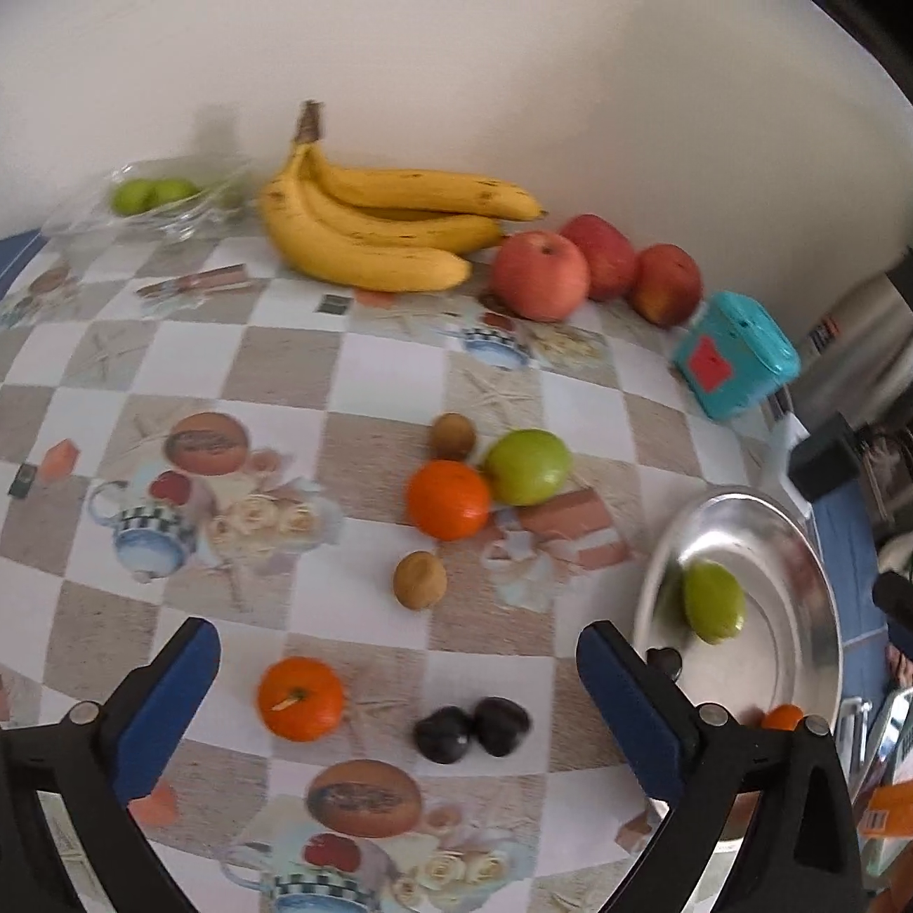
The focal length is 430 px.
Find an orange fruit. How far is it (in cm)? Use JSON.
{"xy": [447, 492], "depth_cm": 19.3}
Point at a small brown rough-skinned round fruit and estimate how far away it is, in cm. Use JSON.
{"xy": [420, 575], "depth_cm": 19.1}
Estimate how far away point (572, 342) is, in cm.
29.0
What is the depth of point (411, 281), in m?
0.27
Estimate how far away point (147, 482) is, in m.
0.21
